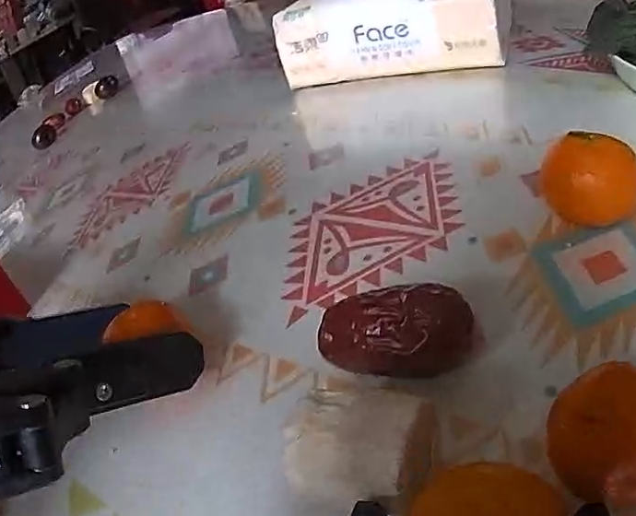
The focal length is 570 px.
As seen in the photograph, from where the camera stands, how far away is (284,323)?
0.198m

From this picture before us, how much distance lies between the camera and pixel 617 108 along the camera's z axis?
0.247m

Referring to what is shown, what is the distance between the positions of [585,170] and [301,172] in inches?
5.73

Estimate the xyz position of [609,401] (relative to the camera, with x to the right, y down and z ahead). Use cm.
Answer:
(5.8, 2.8, 9.9)

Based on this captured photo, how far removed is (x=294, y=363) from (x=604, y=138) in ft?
0.424

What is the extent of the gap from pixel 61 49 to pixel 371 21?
387.6cm

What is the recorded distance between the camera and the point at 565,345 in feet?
0.493

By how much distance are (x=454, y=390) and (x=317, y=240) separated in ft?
0.319

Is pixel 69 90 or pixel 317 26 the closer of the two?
pixel 317 26

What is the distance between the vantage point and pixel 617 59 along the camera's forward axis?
249 millimetres

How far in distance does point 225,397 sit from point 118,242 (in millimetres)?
150

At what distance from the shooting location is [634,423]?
3.69 inches

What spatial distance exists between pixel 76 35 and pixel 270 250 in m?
3.832

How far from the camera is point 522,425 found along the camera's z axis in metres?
0.136

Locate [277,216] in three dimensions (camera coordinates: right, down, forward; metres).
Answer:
(-0.018, -0.019, 0.255)

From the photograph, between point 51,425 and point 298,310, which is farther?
point 298,310

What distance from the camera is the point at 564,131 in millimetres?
242

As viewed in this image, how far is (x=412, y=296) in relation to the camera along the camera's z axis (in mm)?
152

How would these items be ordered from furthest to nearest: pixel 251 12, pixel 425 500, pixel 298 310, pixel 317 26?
pixel 251 12 > pixel 317 26 > pixel 298 310 > pixel 425 500

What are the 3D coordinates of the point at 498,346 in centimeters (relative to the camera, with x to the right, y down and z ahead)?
(5.3, 2.6, 15.9)

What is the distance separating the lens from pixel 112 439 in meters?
0.186

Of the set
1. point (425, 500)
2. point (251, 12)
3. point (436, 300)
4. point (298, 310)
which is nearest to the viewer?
point (425, 500)

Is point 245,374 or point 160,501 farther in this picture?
point 245,374
